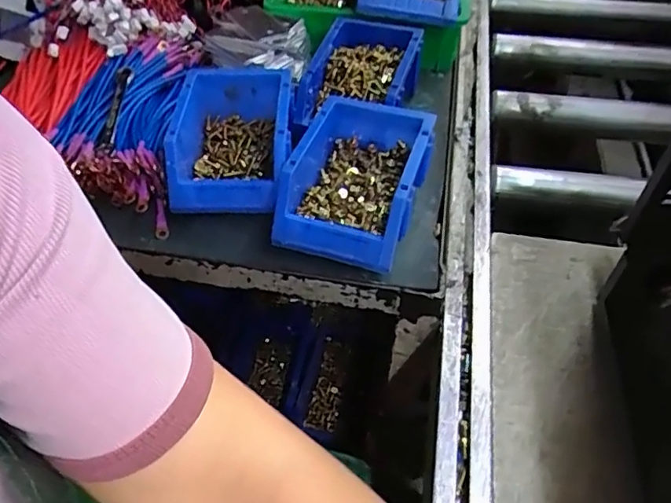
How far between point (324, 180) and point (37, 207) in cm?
33.0

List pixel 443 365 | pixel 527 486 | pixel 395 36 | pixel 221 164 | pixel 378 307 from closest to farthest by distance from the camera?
1. pixel 527 486
2. pixel 443 365
3. pixel 378 307
4. pixel 221 164
5. pixel 395 36

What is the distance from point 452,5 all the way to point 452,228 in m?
0.271

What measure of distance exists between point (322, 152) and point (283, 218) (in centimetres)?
10.2

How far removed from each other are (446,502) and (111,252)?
0.284m

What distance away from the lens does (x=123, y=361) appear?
21.1 cm

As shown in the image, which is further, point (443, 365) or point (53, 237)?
point (443, 365)

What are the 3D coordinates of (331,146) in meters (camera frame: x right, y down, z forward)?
(-0.004, -0.103, 0.537)

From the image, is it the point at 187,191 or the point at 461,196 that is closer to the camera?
the point at 187,191

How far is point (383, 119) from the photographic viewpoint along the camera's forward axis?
1.684 feet

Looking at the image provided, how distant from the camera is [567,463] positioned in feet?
1.278

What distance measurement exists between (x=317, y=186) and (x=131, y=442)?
0.326 m

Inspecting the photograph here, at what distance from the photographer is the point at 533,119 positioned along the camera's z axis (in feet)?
2.368

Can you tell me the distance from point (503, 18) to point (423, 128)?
1.987 feet

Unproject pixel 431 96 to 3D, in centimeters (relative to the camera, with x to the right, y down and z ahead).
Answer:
(11.2, -18.0, 63.1)

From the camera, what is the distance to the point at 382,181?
1.648ft

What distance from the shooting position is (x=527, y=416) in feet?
1.348

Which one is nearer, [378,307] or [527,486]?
[527,486]

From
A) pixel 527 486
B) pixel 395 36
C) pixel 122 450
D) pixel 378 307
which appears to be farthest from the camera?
pixel 395 36

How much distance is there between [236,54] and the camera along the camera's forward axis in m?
0.596

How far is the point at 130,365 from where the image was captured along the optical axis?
21.2 cm

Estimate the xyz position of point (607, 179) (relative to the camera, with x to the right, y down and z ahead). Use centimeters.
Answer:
(30.5, -8.1, 61.0)

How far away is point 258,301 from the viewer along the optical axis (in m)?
0.838
